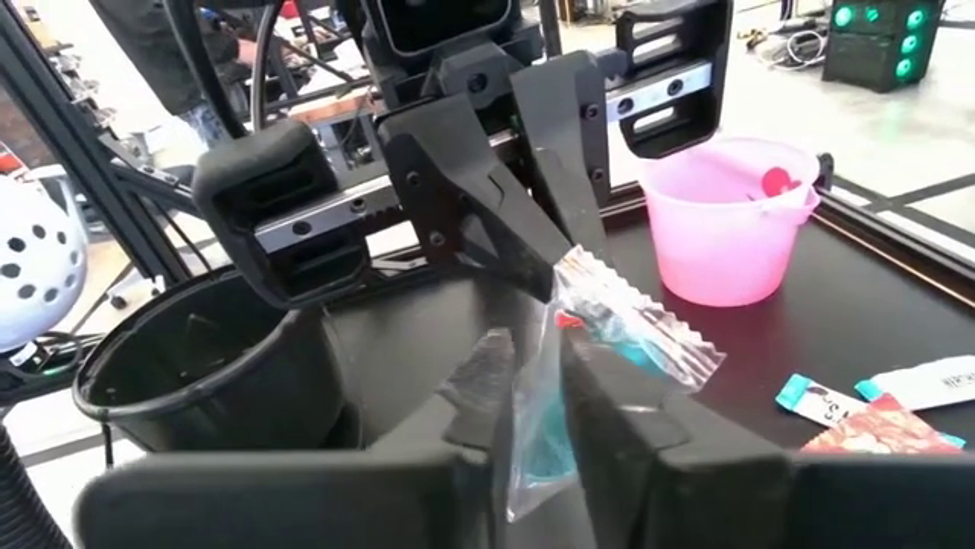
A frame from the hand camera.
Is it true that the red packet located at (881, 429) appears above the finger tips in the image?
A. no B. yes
A

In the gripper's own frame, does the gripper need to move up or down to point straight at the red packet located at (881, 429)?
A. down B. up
A

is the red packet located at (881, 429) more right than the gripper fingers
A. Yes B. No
A

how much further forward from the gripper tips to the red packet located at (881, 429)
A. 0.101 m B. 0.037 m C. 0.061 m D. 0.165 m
D

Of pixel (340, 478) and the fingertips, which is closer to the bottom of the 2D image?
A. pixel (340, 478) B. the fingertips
A

